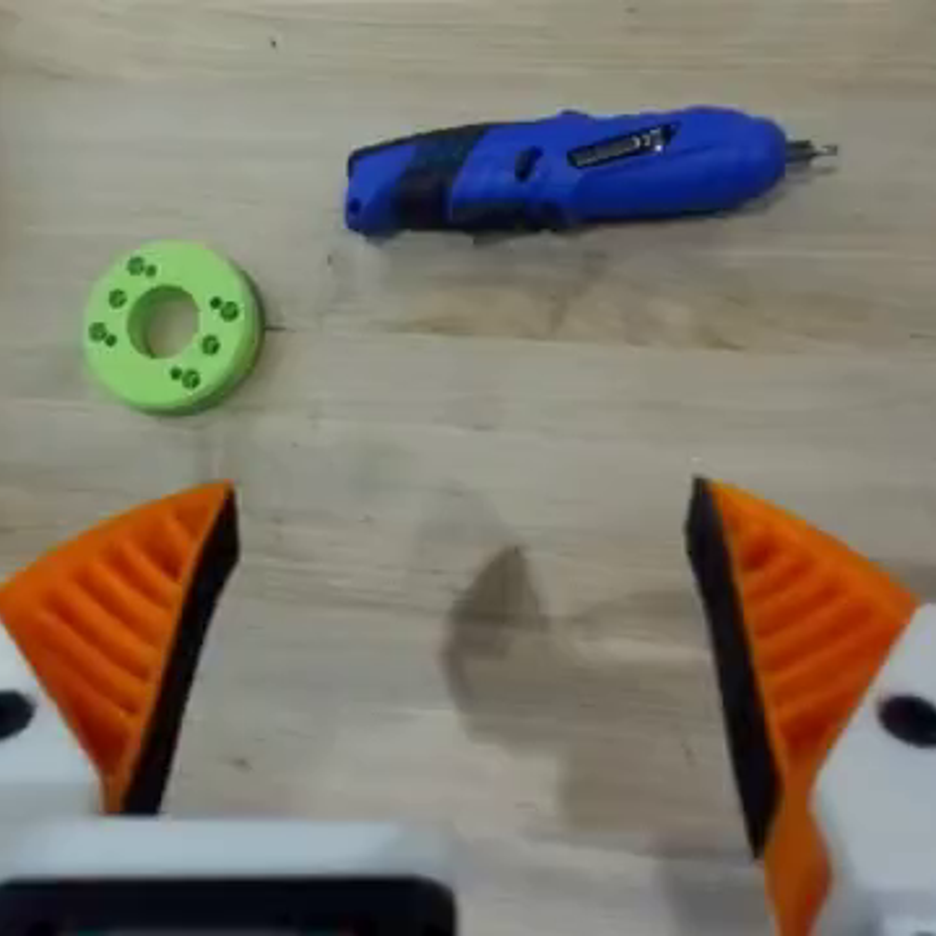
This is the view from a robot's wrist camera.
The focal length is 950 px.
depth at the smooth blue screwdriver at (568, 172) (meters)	0.43
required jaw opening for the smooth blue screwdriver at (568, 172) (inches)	2
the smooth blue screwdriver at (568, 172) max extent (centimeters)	23
